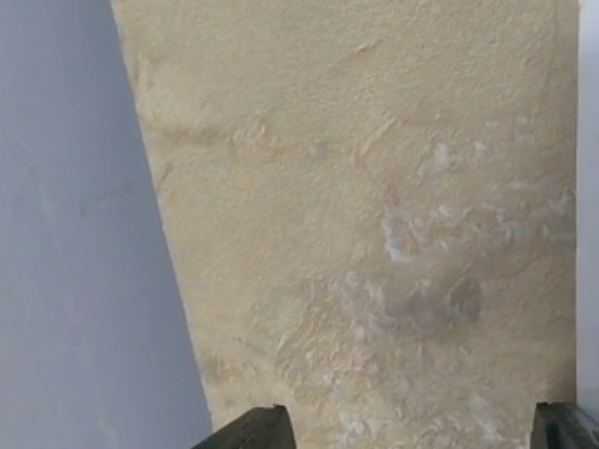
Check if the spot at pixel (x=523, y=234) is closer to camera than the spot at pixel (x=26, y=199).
Yes.

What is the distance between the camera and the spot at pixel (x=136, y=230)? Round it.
24 centimeters.

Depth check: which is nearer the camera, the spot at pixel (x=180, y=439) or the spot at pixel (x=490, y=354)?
The spot at pixel (x=490, y=354).

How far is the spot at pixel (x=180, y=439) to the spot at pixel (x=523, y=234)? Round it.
15 centimeters.

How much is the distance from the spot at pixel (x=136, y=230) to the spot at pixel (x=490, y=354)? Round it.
13 centimeters.

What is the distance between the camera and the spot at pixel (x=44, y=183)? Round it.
23 centimeters.

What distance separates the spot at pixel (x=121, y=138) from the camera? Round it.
23 centimeters.

